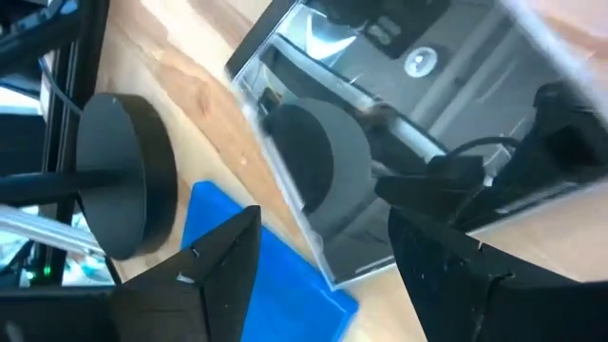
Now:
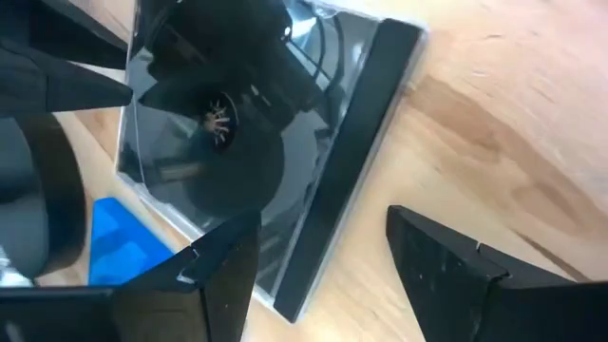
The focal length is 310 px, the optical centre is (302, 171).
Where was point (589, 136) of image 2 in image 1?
out of view
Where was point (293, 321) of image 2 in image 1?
hidden
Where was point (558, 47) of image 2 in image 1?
out of view
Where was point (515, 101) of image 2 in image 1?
out of view
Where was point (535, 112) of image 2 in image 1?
out of view
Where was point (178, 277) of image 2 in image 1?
on the gripper
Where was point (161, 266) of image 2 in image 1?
on the gripper
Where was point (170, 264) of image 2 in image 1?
on the gripper
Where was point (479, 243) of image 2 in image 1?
on the gripper
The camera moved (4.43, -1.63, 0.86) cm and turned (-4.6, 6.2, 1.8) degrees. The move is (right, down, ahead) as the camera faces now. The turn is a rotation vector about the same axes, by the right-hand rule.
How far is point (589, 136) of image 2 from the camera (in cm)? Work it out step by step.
Same point in image 1: out of view, so can't triangulate
Depth by eye ≈ 7.7 cm
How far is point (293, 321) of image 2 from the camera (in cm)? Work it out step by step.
Same point in image 1: hidden, so can't triangulate
Depth by eye ≈ 13.7 cm
